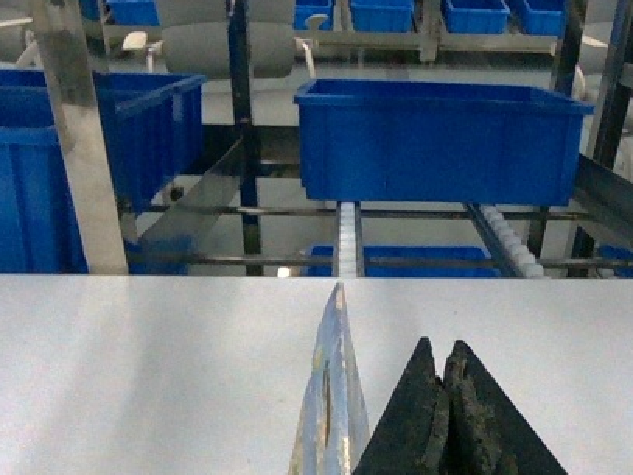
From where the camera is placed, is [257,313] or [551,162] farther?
[551,162]

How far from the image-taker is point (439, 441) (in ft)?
0.255

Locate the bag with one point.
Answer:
[328, 425]

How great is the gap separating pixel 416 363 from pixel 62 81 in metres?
0.489

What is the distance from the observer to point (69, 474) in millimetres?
418

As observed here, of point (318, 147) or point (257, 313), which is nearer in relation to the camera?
point (257, 313)

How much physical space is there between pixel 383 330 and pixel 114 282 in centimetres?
25.0

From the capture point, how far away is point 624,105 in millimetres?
1108

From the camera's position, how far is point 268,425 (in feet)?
1.447

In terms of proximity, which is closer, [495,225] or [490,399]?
[490,399]

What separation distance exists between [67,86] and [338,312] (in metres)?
0.338

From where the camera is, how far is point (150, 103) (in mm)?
901

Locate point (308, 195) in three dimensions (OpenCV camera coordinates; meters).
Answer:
(-0.010, -0.068, 1.004)

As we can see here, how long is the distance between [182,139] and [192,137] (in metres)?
0.061

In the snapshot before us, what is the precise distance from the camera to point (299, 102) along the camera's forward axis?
0.937 meters

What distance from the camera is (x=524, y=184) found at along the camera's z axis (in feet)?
3.158

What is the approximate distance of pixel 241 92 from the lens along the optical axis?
3.949ft

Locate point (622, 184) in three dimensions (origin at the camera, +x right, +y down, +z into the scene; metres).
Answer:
(0.479, -0.082, 0.924)
